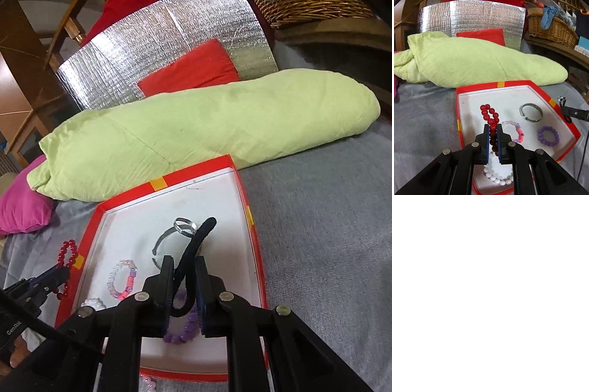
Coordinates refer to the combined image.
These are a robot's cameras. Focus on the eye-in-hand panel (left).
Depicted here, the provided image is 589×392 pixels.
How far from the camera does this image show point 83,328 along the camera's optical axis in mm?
50

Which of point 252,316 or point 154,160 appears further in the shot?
point 154,160

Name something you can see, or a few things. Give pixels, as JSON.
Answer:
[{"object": "silver ring", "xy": [186, 225]}, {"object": "black hair band", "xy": [196, 241]}, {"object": "box", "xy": [251, 241]}]

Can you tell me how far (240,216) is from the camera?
0.691 feet

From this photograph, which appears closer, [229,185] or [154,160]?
[229,185]

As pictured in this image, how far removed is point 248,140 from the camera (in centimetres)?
25.5

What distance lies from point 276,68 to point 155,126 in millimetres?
702

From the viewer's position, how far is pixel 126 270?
215 mm

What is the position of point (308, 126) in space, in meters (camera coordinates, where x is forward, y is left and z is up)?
(0.223, -0.166, 0.106)

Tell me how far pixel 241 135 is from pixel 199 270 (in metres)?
0.212

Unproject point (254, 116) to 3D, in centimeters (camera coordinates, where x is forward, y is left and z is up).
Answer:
(24.4, -8.6, 11.6)

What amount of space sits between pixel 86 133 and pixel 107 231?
0.216 meters

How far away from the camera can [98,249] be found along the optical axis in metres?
0.276

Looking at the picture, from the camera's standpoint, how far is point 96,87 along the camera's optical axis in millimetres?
725

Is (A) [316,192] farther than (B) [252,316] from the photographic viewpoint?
Yes

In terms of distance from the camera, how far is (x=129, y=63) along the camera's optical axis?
26.08 inches

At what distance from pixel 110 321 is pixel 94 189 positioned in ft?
1.123

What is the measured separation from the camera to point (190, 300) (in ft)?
0.351
